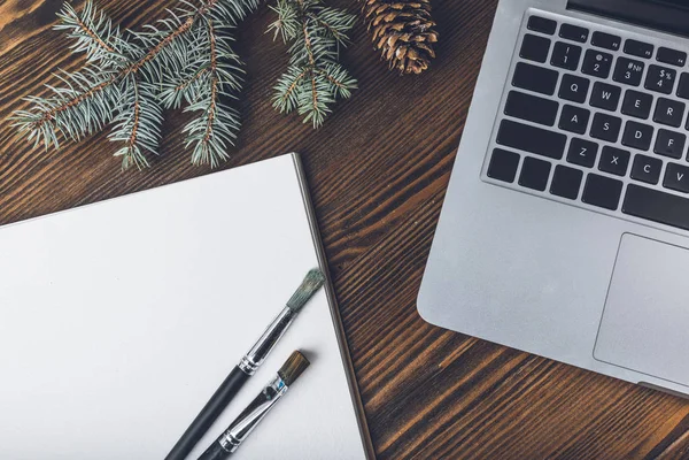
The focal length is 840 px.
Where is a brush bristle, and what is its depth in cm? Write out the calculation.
Location: (307, 290)
Edges: (291, 308), (319, 270)
Apparent size = √((319 - 291)² + (308 - 270)²) = 47 px
Actual size ≈ 2.8 cm
Depth = focal length × actual size / apparent size = 840 × 2.8 / 47 = 50.0 cm
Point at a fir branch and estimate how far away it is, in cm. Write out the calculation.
Location: (213, 100)
Edges: (208, 163), (219, 25)
Apparent size = √((219 - 208)² + (163 - 25)²) = 138 px
Actual size ≈ 8.4 cm
Depth = focal length × actual size / apparent size = 840 × 8.4 / 138 = 51.1 cm
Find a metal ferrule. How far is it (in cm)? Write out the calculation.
Location: (253, 415)
Edges: (223, 447), (283, 381)
Apparent size = √((283 - 223)² + (447 - 381)²) = 89 px
Actual size ≈ 5.3 cm
Depth = focal length × actual size / apparent size = 840 × 5.3 / 89 = 50.0 cm
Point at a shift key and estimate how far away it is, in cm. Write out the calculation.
Location: (532, 139)
Edges: (497, 131), (564, 148)
Apparent size = √((564 - 497)² + (148 - 131)²) = 69 px
Actual size ≈ 4.0 cm
Depth = focal length × actual size / apparent size = 840 × 4.0 / 69 = 48.7 cm
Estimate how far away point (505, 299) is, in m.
0.490
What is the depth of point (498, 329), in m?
0.490
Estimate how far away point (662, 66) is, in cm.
49.2
